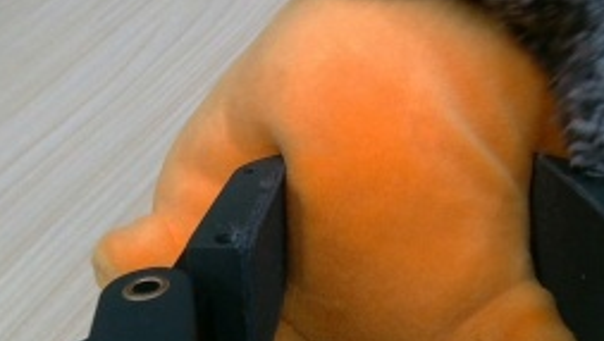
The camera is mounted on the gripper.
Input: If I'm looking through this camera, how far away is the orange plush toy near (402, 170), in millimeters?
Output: I'd say 80 millimeters.
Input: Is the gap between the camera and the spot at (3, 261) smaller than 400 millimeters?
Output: Yes
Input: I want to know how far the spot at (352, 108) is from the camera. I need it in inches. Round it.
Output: The camera is 3 inches from the spot at (352, 108).
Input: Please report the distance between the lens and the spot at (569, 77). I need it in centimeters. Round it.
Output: It's roughly 8 centimeters from the lens.
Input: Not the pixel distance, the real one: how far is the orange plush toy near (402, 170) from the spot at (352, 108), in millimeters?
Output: Just about 13 millimeters.
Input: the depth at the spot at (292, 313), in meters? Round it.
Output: Somewhere near 0.09 meters.
